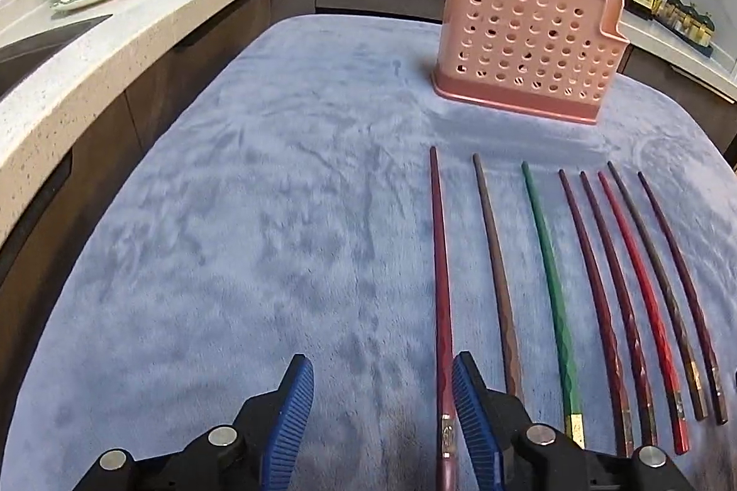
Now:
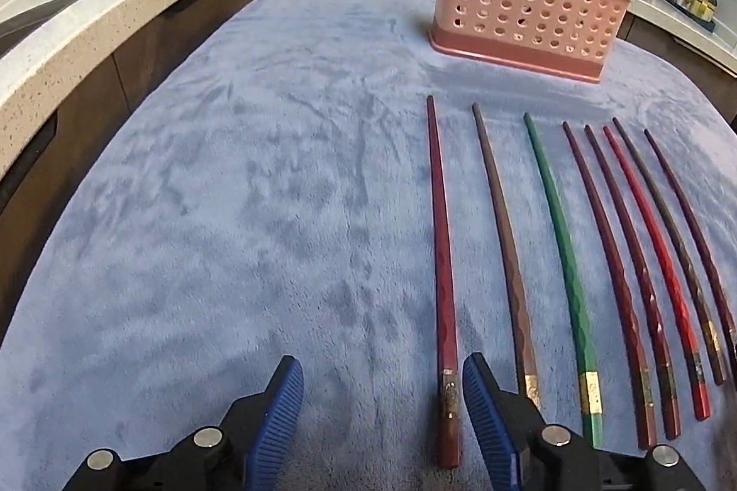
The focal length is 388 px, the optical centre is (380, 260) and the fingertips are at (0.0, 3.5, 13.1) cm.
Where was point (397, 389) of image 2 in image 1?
[401, 432]
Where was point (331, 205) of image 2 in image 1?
[340, 260]
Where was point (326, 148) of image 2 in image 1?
[334, 201]
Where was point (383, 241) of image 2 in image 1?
[389, 295]
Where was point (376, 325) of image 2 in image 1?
[383, 374]
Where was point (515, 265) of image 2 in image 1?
[510, 317]
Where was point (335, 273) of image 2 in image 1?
[345, 325]
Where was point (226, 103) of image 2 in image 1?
[237, 150]
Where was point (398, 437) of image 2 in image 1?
[402, 473]
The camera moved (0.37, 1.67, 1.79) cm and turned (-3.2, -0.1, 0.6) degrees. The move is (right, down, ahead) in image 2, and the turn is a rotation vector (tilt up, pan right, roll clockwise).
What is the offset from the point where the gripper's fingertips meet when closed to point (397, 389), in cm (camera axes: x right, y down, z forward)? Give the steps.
Match in image 1: (401, 432)
Lens distortion: too large to triangulate
Depth by eye ≈ 15.0 cm
Right of the camera ≈ 0.7 cm
Down from the camera ≈ 5.2 cm
Offset = (right, down, depth) − fingertips = (0.7, 5.2, 15.0) − (0.0, 3.5, 13.1) = (0.7, 1.7, 1.9) cm
Between the fingers? no
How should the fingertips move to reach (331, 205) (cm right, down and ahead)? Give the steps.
Match in image 1: (340, 260)
Lens distortion: small
Corrected for the turn = (340, 260) rotated by (3.2, 0.1, -0.6) degrees = (341, 239)
Parallax in y = 239 − 205 = 34 px
Pixels from centre = 239 − 260 = -21 px
Depth = (focal length × move down − pixels from centre × move ahead) ÷ parallax = (388 × 1.67 − (-21) × 1.79) ÷ 34 = (647.96 − (-37.59)) ÷ 34 = 685.55 ÷ 34 = 20.2 cm
Right of the camera = (x − centre x) × depth ÷ focal length = (331 − 380) × 20.2 ÷ 388 = -2.6 cm
Down from the camera = (y − centre y) × depth ÷ focal length = (205 − 260) × 20.2 ÷ 388 = -2.9 cm
Offset = (right, down, depth) − fingertips = (-2.6, -2.9, 20.2) − (0.0, 3.5, 13.1) = (-2.6, -6.4, 7.1) cm
Between the fingers? no
